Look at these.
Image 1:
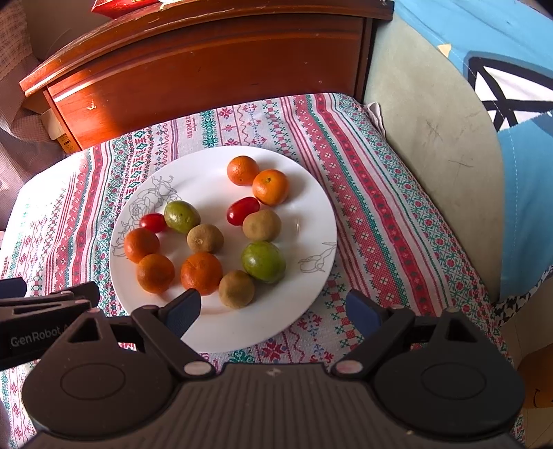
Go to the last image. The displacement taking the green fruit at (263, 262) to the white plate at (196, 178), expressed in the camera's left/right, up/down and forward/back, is 7.2cm left, 7.7cm up and 7.6cm forward.
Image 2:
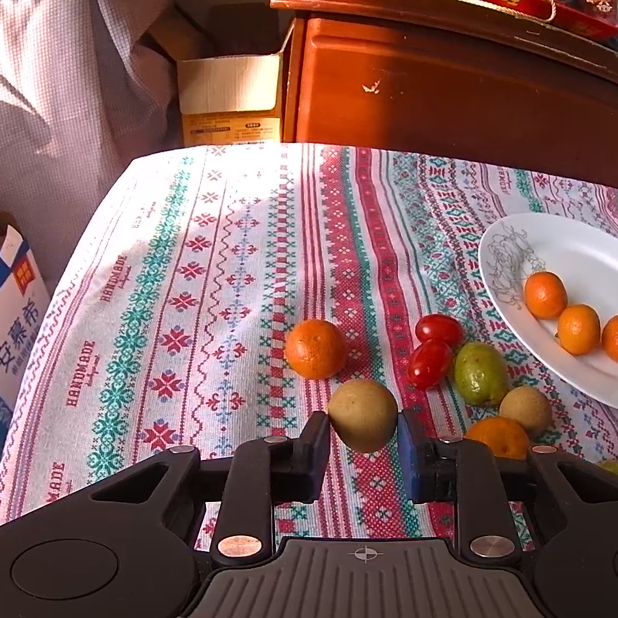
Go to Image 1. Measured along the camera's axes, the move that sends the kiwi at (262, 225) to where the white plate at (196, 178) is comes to 7.0cm left, 5.0cm up and 5.8cm forward.
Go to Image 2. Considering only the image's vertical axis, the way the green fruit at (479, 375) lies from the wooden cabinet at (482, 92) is down.
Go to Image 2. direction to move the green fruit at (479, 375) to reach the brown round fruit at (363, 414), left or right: left
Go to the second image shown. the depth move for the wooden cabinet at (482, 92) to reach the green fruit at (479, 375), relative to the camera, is closer
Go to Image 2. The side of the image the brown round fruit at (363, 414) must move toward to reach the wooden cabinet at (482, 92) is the right.
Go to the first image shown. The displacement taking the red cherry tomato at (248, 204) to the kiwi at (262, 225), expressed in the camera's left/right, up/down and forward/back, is 1.2cm right, 1.8cm down and 1.9cm back.
